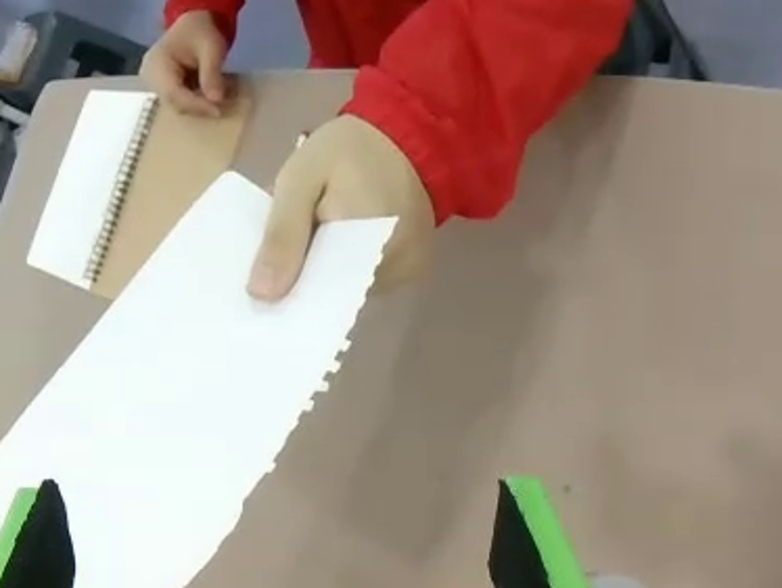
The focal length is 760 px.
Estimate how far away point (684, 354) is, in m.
0.380
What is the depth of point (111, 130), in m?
0.778
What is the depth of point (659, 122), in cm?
41.7
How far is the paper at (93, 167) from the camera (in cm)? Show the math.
Physical size ≈ 20.7 cm
Edge pixels: (57, 274), (120, 92)
Size in pixels = √((120 − 57)² + (274 − 92)²) = 193 px
Depth = focal length × physical size / size in pixels = 760 × 20.7 / 193 = 81.5 cm
